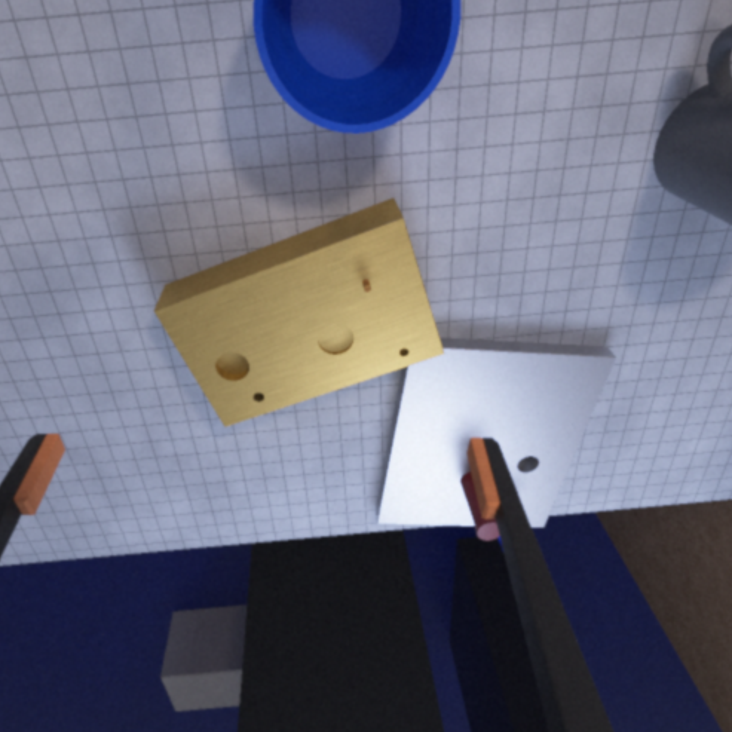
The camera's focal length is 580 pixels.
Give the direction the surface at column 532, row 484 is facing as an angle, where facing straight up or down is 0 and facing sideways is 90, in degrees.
0 degrees
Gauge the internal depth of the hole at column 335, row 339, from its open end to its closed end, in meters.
0.003 m
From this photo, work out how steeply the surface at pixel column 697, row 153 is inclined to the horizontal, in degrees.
90 degrees
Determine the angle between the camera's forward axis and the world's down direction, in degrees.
33 degrees
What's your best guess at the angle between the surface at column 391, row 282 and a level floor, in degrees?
0 degrees
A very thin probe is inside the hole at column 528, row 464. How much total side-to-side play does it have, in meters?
0.017 m
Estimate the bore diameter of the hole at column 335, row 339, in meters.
0.022 m
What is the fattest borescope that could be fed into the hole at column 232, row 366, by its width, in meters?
0.021 m
